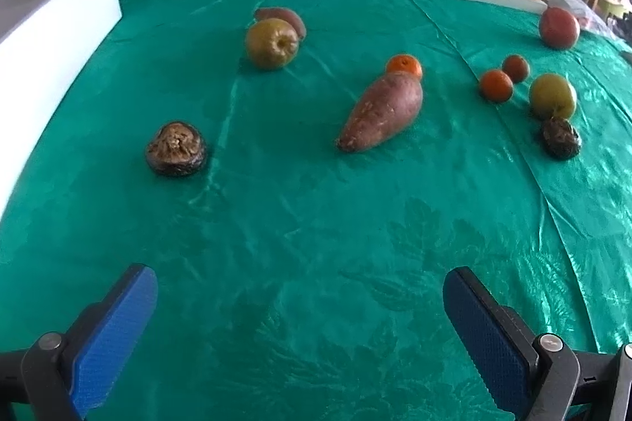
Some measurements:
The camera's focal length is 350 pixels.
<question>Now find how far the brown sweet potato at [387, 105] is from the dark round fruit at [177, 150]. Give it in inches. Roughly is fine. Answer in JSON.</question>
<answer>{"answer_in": 5}</answer>
